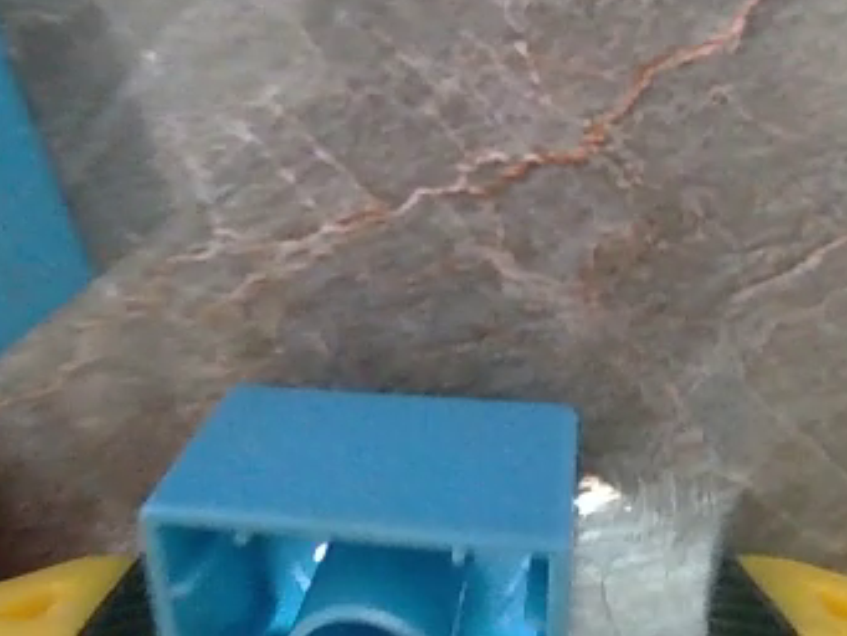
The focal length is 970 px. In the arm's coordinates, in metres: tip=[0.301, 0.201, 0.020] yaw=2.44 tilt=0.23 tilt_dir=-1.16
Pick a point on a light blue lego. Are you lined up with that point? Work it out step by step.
Light blue lego: pixel (361, 552)
Going straight down, the gripper lands at: (438, 600)
Error right in the picture: about -0.005 m
Error up in the picture: about 0.013 m
Picture right, in the arm's axes = (cos(yaw), sin(yaw)) = (cos(2.44), sin(2.44)) = (-0.764, 0.645)
Picture up, in the arm's axes = (-sin(yaw), cos(yaw)) = (-0.645, -0.764)
Move = error right * picture right + error up * picture up = -0.005 * (-0.764, 0.645) + 0.013 * (-0.645, -0.764) = (-0.005, -0.013) m
Target = tip + move = (0.301, 0.201) + (-0.005, -0.013) = (0.296, 0.188) m
Length of the move = sqrt((-0.005)^2 + (-0.013)^2) = 0.014 m
Lined up (within 0.02 m)? 0.014 < 0.02, so yes
